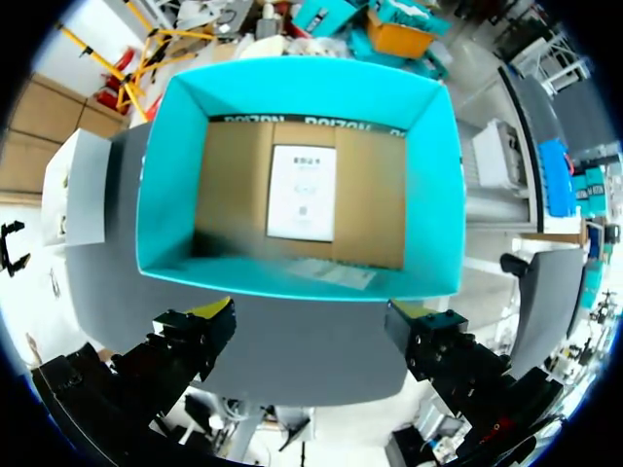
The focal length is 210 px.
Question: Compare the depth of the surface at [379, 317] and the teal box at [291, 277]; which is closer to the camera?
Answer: The teal box at [291, 277]

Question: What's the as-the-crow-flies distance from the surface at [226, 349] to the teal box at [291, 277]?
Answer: 261 mm

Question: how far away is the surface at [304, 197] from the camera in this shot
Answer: 344 mm

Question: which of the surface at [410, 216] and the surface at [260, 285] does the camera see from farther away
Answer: The surface at [410, 216]

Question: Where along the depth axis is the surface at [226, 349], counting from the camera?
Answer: 348 mm

